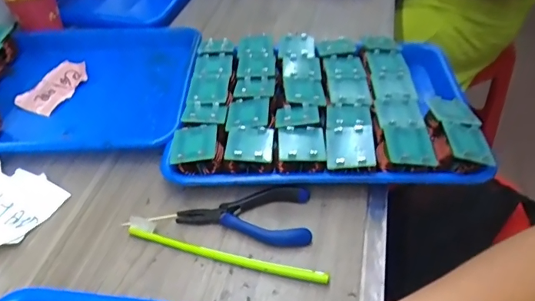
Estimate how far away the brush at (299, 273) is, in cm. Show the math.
Edge pixels: (124, 223), (328, 283)
True span across the view ~ 18.7 cm
Apparent span = sqrt((328 - 124)**2 + (283 - 223)**2) = 213 px
Focal length ~ 440 px
Distance = focal length * true span / apparent span = 440 * 18.7 / 213 = 38.6 cm
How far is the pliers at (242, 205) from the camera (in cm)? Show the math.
Edge pixels: (176, 213), (311, 241)
True span across the view ~ 12.9 cm
Apparent span = sqrt((311 - 176)**2 + (241 - 213)**2) = 138 px
Distance = focal length * true span / apparent span = 440 * 12.9 / 138 = 41.1 cm
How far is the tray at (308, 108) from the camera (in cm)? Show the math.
Edge pixels: (160, 160), (494, 158)
True span across the view ~ 38.4 cm
Apparent span = sqrt((494 - 160)**2 + (160 - 158)**2) = 334 px
Distance = focal length * true span / apparent span = 440 * 38.4 / 334 = 50.6 cm
